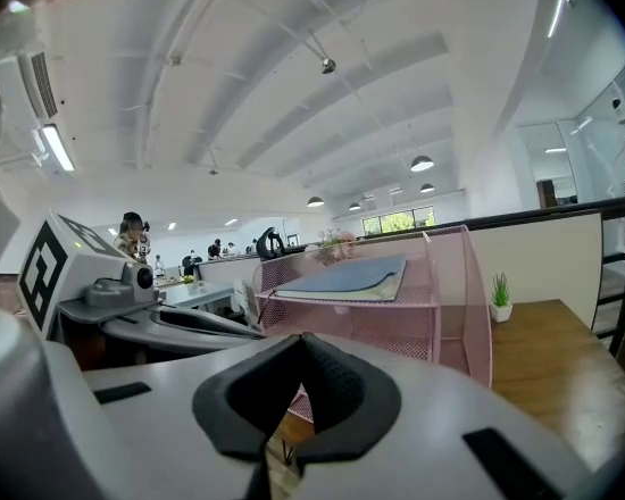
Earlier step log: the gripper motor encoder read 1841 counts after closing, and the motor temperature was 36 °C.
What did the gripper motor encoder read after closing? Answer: 1841 counts
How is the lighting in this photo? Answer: The room is brightly lit, with ceiling lights and daylight from a window.
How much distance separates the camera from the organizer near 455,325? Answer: Depth: 0.40 m.
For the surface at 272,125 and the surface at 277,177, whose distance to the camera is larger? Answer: The surface at 277,177 is the farther one.
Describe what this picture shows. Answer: A wide-angle view past a gripper's dark jaws shows a mesh desk rack holding a flat folder or book, a small potted plant on a wooden surface, and a large white room with people in the background.
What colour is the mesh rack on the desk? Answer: The mesh rack is pink.
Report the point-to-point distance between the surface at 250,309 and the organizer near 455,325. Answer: 1.18 m or so.
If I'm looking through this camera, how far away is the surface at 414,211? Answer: About 5.23 m from the camera.
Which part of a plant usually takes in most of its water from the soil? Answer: The roots
